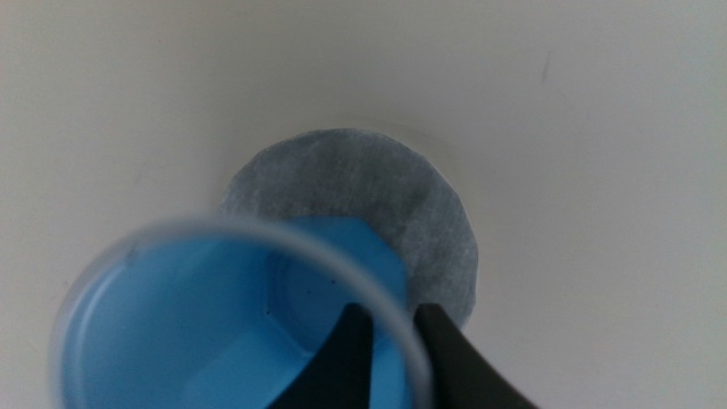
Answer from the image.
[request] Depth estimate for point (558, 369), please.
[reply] Looks like 15.5 cm.
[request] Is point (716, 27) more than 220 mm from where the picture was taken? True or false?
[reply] false
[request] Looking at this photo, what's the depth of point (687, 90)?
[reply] About 14.8 cm from the camera.
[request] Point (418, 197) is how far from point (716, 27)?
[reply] They're about 9.7 cm apart.
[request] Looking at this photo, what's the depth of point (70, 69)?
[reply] Maybe 17.7 cm.
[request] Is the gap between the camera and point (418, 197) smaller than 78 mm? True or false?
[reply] false
